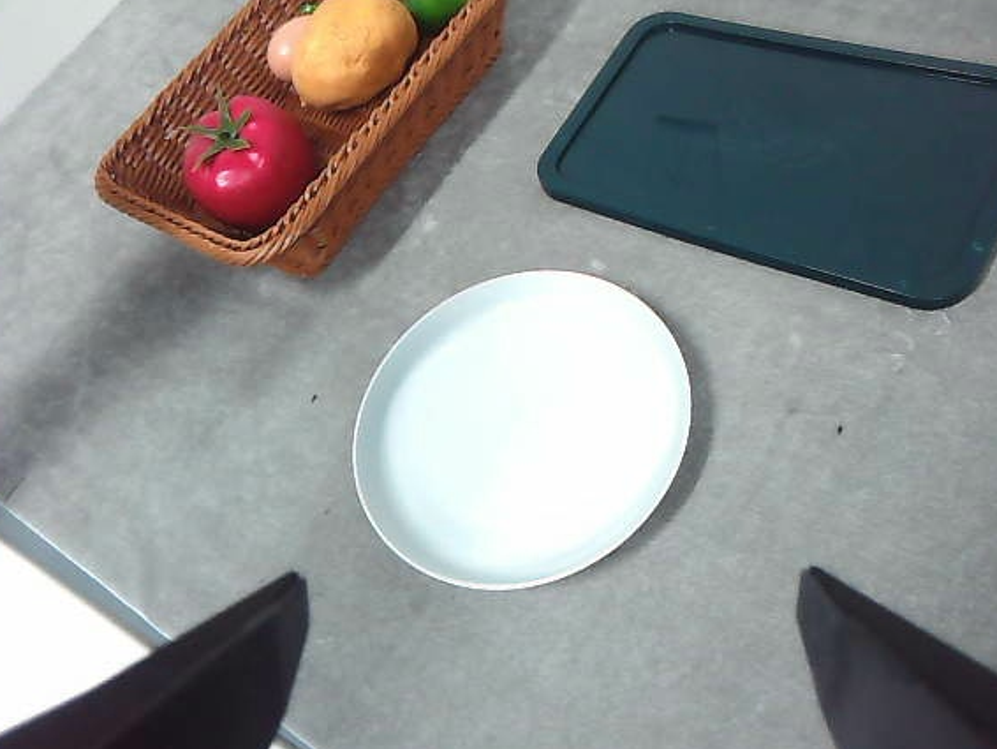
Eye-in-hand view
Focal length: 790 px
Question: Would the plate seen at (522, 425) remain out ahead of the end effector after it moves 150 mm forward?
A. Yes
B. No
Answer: A.

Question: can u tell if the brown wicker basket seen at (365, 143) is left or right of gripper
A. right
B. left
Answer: B.

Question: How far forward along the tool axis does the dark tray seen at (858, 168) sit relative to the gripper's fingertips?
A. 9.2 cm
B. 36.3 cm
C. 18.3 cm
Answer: B.

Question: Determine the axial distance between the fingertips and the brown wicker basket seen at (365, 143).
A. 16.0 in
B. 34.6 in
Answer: A.

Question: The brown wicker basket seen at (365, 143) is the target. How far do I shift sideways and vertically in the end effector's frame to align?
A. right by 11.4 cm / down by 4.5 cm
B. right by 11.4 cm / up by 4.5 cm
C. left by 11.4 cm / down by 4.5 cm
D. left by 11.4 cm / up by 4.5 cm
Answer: D.

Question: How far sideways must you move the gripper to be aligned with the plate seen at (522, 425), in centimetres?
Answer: Left by 1.7 cm

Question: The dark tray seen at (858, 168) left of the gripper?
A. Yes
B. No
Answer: B.

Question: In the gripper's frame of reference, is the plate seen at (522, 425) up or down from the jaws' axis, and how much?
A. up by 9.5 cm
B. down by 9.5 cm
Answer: B.

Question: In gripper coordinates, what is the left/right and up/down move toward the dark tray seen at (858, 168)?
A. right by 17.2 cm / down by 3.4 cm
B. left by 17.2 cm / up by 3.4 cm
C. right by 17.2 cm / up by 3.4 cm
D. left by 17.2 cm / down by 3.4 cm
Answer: C.

